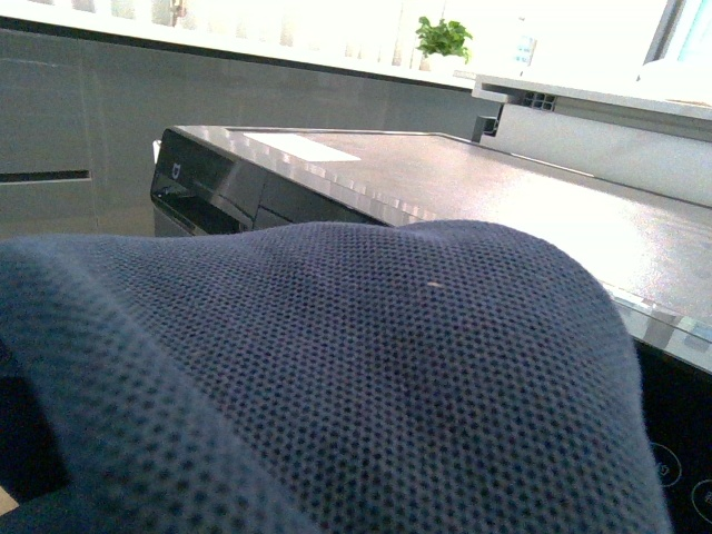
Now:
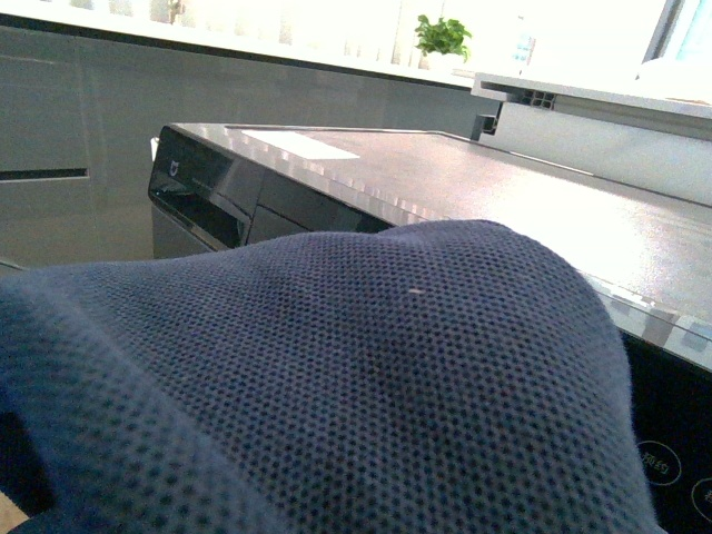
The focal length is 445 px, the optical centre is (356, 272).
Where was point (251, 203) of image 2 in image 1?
[253, 205]
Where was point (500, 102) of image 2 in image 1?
[500, 104]
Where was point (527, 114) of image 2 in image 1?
[528, 115]
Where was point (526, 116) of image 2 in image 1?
[527, 117]
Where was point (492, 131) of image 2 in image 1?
[493, 133]
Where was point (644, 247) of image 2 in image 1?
[645, 249]
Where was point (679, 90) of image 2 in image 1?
[679, 92]
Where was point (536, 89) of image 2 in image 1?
[537, 91]
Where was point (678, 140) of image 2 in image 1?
[678, 142]
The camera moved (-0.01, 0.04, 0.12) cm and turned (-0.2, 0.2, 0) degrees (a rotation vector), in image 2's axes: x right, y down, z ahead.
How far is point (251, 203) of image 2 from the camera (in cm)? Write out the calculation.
Same point in image 1: (253, 205)
Lens distortion: small
Corrected for the turn = (253, 205) rotated by (0.2, -0.2, 0) degrees = (251, 203)
Shift in x = 251 - 251 = 0 px, too small to triangulate
Depth ~ 36.1 cm
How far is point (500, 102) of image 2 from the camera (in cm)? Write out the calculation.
Same point in image 1: (500, 104)
Lens distortion: small
Corrected for the turn = (500, 104) rotated by (0.2, -0.2, 0) degrees = (498, 102)
Shift in x = 498 - 500 = -2 px, too small to triangulate
Depth ~ 73.5 cm
